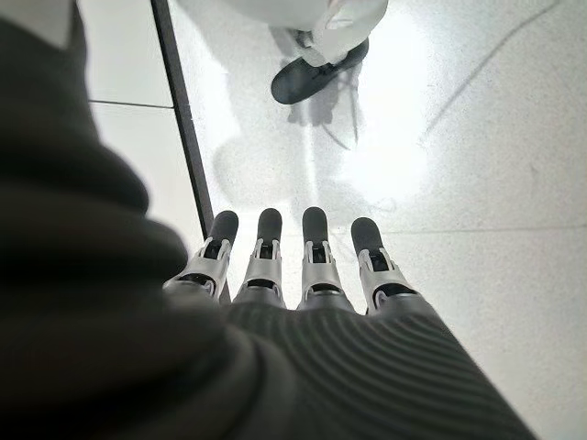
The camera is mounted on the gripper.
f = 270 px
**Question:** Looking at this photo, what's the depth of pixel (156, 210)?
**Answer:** Pixel (156, 210) sits about 45.9 centimeters away.

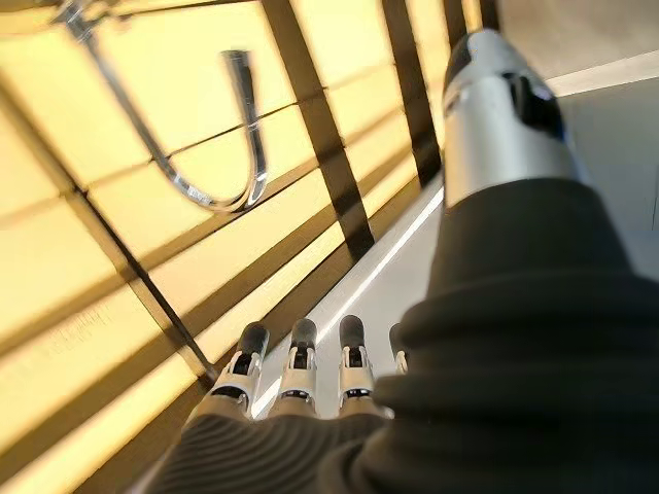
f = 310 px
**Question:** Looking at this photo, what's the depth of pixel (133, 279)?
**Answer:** Pixel (133, 279) sits about 52.0 centimeters away.

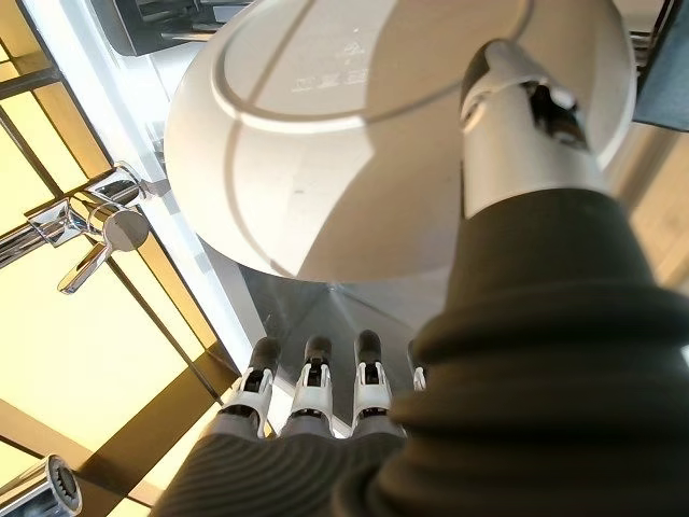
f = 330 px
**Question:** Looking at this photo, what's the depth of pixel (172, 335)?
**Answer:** Pixel (172, 335) sits about 59.6 centimeters away.

